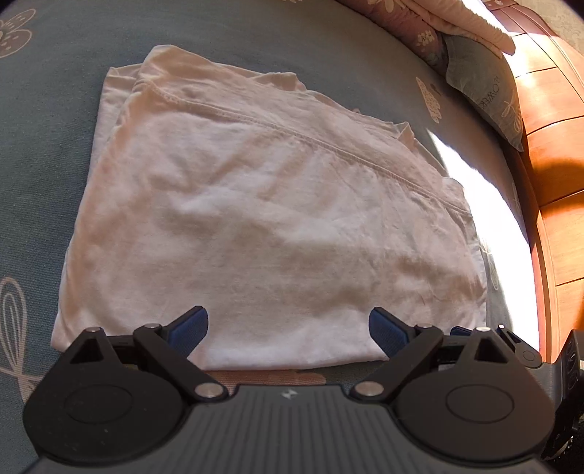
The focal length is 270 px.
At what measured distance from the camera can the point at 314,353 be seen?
19.0 centimetres

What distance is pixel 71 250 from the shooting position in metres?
0.124

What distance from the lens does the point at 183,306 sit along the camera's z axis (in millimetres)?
157

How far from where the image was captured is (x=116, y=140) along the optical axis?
15.0cm

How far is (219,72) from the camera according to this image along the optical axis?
207mm

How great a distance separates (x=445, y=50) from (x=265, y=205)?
770 millimetres

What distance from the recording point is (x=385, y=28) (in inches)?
19.33

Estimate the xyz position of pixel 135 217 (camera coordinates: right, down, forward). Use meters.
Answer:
(-0.097, -0.018, 0.152)

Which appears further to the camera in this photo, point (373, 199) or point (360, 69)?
point (360, 69)

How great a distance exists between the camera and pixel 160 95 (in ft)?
0.576

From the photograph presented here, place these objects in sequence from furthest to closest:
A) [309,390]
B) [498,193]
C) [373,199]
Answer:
[498,193], [373,199], [309,390]

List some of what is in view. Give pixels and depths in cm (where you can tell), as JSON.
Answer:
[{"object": "blue-grey bed sheet", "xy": [54, 109]}, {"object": "wooden headboard", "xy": [554, 145]}, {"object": "grey pillow", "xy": [485, 84], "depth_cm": 48.1}, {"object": "folded white garment", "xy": [255, 218], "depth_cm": 19.1}]

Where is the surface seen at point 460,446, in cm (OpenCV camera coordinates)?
(3.5, 4.1, 3.6)

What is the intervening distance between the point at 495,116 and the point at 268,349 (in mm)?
853

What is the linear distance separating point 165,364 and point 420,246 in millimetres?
272

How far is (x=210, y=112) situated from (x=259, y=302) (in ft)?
0.510

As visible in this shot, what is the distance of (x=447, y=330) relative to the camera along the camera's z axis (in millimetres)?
272

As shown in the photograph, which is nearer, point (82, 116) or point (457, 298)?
point (82, 116)
